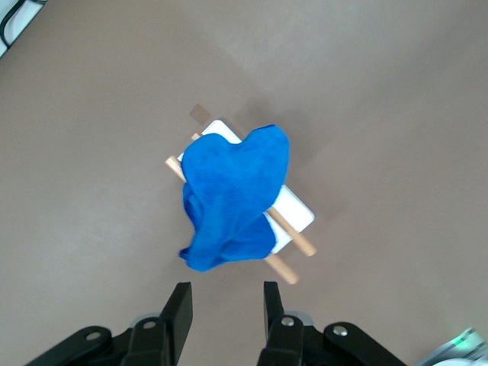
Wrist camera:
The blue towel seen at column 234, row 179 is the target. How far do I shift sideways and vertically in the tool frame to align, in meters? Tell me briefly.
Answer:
Move 0.003 m to the left and 0.055 m up.
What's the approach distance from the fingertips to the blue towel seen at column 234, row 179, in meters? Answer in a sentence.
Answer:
The gripper's remaining advance to be level with the blue towel seen at column 234, row 179 is 0.175 m.
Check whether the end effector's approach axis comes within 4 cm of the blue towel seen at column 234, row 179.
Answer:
No.
